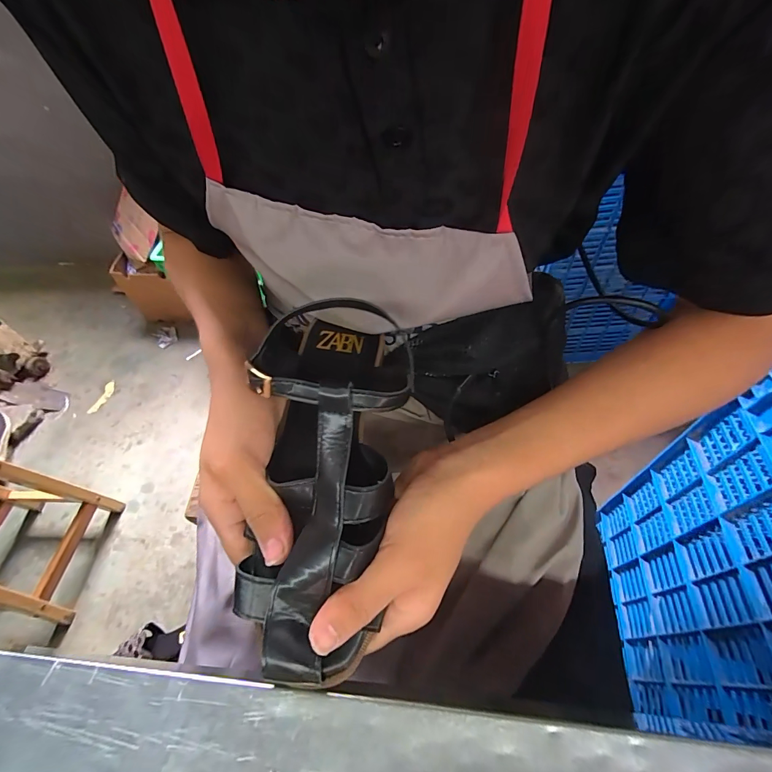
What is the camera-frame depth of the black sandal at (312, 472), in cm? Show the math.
Opposite edges: (343, 299), (291, 687)
Actual size across the view ≈ 23.9 cm
Size in pixels = √((343 − 291)² + (687 − 299)²) = 391 px
Focal length ≈ 380 px
Depth = focal length × actual size / size in pixels = 380 × 23.9 / 391 = 23.2 cm
